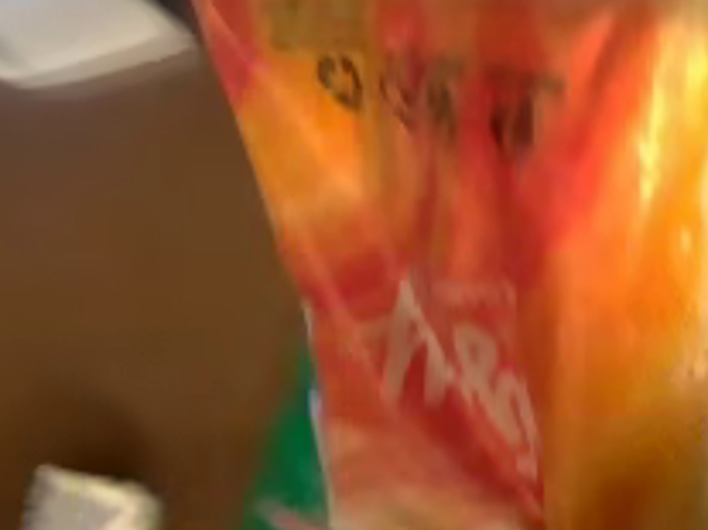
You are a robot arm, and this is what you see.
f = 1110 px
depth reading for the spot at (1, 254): 54.2 centimetres
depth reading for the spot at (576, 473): 7.7 centimetres
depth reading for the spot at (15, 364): 53.3 centimetres
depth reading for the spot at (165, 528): 49.3 centimetres
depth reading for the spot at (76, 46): 50.6 centimetres
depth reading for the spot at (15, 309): 53.6 centimetres
